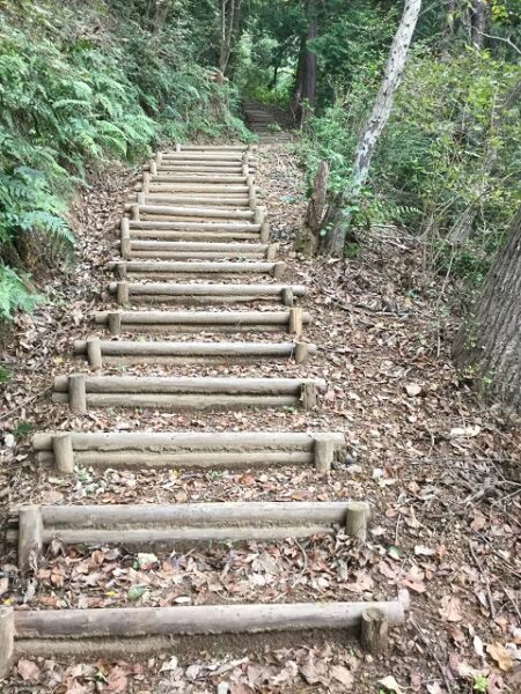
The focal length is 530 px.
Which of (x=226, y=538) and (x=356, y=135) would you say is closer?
(x=226, y=538)

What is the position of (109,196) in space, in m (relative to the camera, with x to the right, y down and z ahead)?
(-2.79, -2.79, 9.77)

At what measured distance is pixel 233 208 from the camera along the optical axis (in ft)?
31.8

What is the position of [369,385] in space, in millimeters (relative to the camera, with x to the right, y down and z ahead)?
(1147, 407, 5555)

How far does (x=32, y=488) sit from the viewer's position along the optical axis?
14.0ft

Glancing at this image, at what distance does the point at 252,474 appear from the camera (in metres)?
4.55

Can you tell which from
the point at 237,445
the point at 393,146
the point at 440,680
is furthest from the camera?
the point at 393,146

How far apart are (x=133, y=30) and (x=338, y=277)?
11.6 meters

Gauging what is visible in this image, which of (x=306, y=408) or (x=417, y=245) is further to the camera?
(x=417, y=245)

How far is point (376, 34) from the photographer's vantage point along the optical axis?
48.6ft

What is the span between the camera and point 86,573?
373 cm

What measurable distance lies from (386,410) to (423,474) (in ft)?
2.80

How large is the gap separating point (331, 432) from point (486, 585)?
1744 millimetres

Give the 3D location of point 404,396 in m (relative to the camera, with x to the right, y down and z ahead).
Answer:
(1.46, 0.50, 5.37)

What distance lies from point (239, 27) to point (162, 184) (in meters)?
14.9

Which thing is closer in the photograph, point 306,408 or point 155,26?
point 306,408

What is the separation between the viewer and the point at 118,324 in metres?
6.18

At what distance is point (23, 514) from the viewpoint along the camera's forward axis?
3787 millimetres

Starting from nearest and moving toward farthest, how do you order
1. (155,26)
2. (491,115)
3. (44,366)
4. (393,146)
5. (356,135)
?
(44,366) → (491,115) → (393,146) → (356,135) → (155,26)

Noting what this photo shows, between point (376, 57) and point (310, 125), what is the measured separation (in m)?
2.68

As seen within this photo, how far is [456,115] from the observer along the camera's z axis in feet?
31.2

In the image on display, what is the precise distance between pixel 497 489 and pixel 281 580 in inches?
77.1

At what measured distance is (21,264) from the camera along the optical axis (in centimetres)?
659
